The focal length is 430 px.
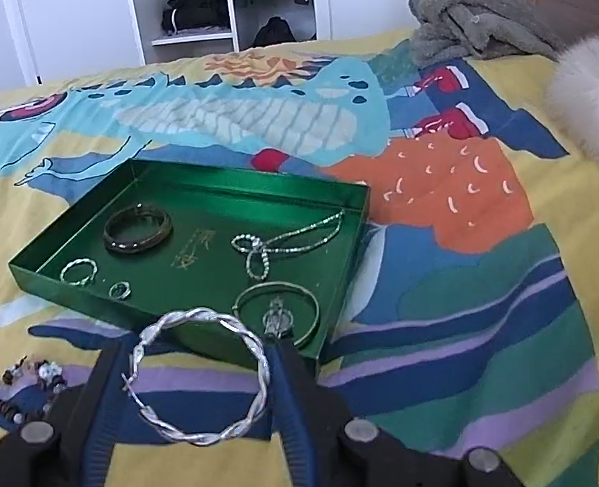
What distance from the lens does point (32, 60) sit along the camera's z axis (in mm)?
2094

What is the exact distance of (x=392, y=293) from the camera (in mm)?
340

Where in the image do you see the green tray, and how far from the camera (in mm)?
(330, 312), 306 mm

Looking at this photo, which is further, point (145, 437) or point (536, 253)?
point (536, 253)

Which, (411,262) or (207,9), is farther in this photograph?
(207,9)

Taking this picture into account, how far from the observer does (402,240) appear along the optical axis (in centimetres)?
37.9

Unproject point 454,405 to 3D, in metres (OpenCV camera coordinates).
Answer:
(0.108, 0.105, 0.258)

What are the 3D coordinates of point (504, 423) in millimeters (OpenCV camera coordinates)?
(131, 107, 224)

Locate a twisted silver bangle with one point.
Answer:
(199,381)

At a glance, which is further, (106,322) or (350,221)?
(350,221)

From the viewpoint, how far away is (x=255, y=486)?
8.87 inches

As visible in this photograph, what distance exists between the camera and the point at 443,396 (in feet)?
0.87

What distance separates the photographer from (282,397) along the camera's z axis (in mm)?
97

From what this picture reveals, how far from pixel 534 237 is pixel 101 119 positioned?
0.73 metres

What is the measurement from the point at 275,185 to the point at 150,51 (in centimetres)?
144.3

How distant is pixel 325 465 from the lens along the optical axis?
7.1 centimetres

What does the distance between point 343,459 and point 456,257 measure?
30.4 centimetres

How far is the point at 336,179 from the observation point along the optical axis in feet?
1.58

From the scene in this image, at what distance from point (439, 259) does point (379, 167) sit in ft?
0.57
